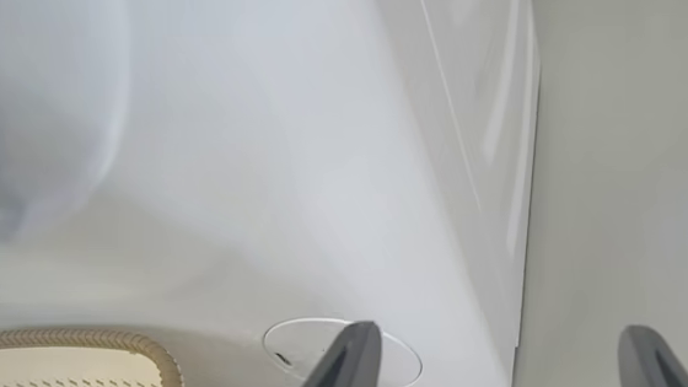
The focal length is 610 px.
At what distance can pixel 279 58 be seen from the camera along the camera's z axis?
233mm

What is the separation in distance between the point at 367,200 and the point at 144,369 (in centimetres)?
22.6

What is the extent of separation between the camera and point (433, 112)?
10.23 inches

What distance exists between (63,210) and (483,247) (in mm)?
219

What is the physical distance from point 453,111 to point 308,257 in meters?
0.11

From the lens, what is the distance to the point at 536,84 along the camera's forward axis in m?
0.59

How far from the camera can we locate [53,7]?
267mm

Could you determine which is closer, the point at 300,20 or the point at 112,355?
the point at 300,20

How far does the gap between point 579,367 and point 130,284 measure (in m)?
0.29

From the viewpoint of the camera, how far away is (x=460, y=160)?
294 millimetres

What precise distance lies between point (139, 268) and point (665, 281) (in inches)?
13.90

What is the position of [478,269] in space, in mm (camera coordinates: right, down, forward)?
(72, 41, 319)

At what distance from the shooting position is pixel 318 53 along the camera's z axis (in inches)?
8.92

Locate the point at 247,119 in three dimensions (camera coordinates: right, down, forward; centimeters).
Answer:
(-3.7, -2.9, 26.0)

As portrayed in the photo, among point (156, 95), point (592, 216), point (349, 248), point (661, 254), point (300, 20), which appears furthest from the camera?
point (592, 216)

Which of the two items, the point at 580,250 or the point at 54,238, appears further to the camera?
the point at 580,250

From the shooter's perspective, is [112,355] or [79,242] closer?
[79,242]

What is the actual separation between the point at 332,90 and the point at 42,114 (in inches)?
6.16

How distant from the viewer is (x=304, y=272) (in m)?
0.33

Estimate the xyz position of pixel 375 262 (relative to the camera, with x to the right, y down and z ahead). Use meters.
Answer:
(0.016, 0.036, 0.311)

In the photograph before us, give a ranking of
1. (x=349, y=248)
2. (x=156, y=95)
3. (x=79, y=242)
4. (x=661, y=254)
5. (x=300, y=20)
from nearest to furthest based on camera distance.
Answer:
1. (x=300, y=20)
2. (x=156, y=95)
3. (x=349, y=248)
4. (x=79, y=242)
5. (x=661, y=254)

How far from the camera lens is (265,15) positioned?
0.725ft

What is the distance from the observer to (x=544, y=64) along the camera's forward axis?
0.64m
